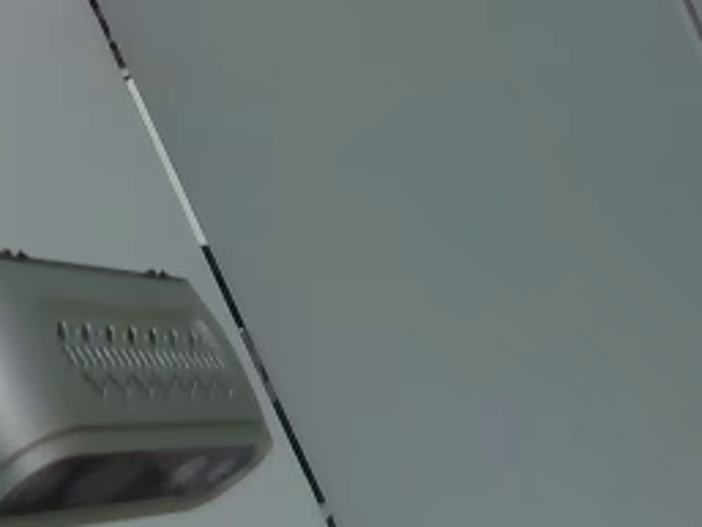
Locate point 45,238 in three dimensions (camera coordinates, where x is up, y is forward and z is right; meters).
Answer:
(0.013, 0.897, -0.164)

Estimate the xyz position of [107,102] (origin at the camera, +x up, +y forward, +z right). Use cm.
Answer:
(9.0, 92.5, -13.5)

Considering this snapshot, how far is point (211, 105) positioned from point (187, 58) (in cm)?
2.8

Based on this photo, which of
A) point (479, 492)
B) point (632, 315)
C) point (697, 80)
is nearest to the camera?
point (697, 80)

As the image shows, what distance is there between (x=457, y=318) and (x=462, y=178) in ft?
0.26

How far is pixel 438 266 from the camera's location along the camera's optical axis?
2.560ft

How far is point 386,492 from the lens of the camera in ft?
2.93

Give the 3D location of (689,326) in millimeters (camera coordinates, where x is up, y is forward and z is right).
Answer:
(-25, 665, 137)

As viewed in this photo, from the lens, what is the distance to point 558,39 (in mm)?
659

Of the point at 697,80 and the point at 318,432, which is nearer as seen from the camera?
the point at 697,80

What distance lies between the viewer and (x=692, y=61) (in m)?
0.61

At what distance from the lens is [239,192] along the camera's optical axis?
2.927 ft

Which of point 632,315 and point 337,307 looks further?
point 337,307

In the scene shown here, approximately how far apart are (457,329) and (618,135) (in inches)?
6.62

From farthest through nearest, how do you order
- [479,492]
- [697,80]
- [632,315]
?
[479,492], [632,315], [697,80]

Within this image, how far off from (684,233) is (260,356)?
349mm

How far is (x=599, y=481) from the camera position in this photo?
750 mm

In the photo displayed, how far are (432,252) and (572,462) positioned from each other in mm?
117

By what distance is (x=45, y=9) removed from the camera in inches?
36.05

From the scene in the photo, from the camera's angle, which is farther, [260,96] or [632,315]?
[260,96]

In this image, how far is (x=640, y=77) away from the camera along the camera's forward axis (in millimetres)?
632

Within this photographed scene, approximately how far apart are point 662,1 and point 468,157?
14.6cm

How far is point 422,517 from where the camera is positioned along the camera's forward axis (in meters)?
0.88
